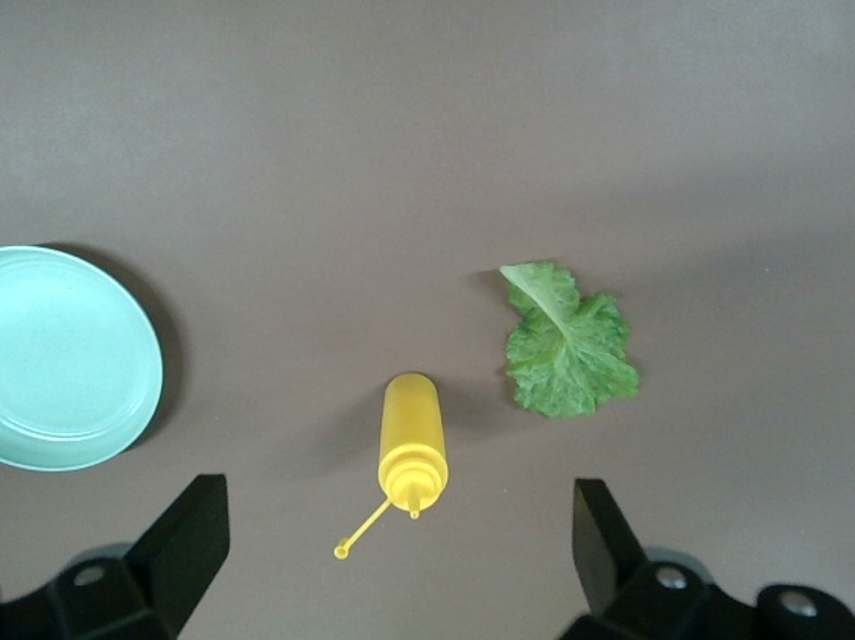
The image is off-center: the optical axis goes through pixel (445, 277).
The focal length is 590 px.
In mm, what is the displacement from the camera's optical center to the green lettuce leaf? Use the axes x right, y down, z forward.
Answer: [109, 78, 520]
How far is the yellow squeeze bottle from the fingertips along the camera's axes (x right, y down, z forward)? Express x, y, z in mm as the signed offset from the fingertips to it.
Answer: [-10, 69, 223]
